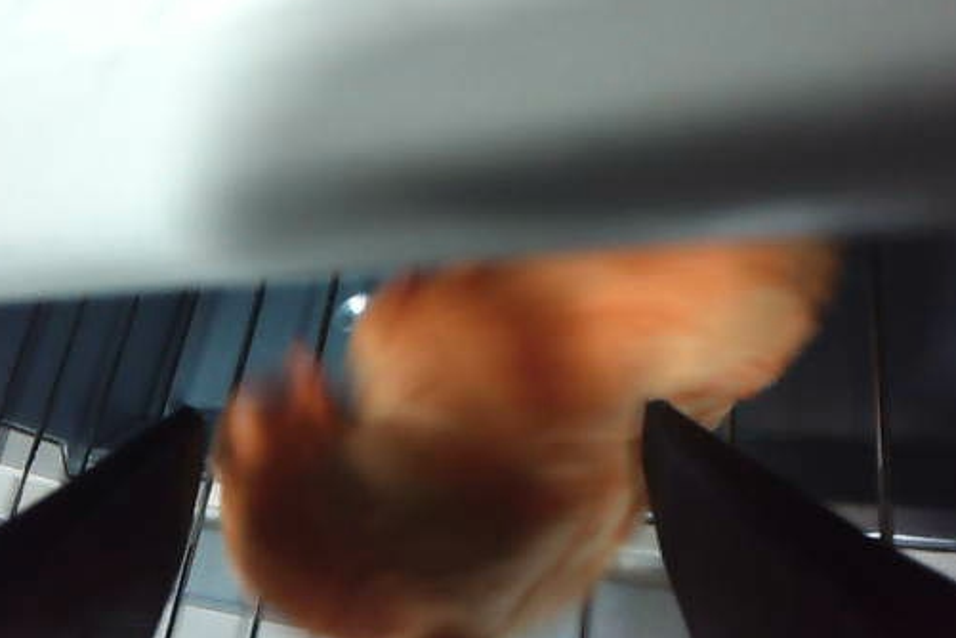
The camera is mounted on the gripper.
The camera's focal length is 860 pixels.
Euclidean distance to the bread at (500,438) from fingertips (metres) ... 0.013
